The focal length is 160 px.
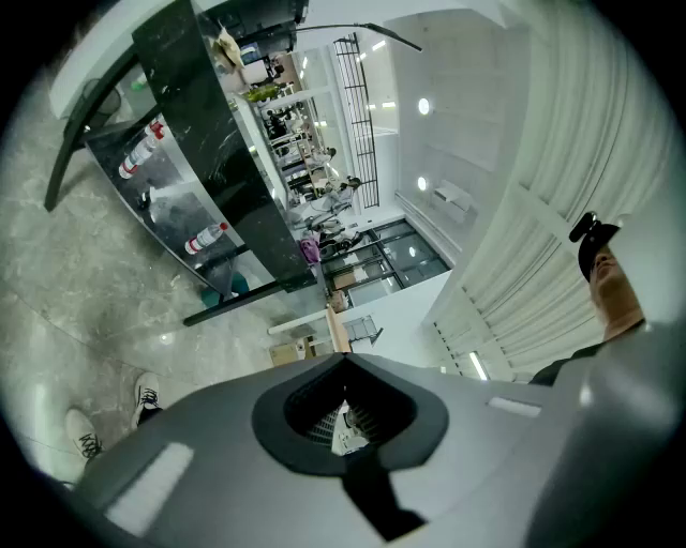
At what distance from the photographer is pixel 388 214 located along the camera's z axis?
6620 millimetres

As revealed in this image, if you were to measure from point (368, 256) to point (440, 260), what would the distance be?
262.1 centimetres

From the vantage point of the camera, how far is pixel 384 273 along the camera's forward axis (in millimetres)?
5381

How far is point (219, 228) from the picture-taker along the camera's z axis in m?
0.541

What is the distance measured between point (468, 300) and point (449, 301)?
0.482 m

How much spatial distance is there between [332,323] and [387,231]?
569.6 cm

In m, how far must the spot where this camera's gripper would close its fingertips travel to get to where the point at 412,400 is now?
0.060

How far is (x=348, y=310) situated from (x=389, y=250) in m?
2.863

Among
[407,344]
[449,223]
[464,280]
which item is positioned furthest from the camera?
[449,223]

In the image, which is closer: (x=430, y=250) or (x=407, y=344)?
(x=407, y=344)

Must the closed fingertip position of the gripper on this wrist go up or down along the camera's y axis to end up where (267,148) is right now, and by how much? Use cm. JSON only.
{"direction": "up", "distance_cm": 60.3}

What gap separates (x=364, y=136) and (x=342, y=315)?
20.282 ft

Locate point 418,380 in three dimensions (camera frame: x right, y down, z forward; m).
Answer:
(0.037, 0.051, 0.065)

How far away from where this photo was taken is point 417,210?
5820mm

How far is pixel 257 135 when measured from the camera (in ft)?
1.463

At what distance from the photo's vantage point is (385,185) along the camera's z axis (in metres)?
6.406

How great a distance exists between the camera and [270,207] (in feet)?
1.315

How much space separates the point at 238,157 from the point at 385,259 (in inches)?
226.26

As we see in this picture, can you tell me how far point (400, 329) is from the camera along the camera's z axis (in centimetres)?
398.4

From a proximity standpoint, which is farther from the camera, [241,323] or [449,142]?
[449,142]

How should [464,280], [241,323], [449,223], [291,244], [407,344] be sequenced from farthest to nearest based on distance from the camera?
[449,223]
[407,344]
[464,280]
[241,323]
[291,244]

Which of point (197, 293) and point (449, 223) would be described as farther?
point (449, 223)

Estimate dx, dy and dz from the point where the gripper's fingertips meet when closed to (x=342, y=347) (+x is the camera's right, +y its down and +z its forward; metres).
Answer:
(0.004, 0.650, 1.377)

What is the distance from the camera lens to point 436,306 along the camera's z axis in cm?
311.0

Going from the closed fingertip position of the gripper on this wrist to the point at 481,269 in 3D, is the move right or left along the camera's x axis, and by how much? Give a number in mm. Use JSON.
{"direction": "right", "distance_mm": 2012}

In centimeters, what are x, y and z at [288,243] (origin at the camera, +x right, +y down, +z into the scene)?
(-16.9, -10.1, 50.6)

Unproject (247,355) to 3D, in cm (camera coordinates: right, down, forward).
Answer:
(-78.8, 68.4, 116.8)
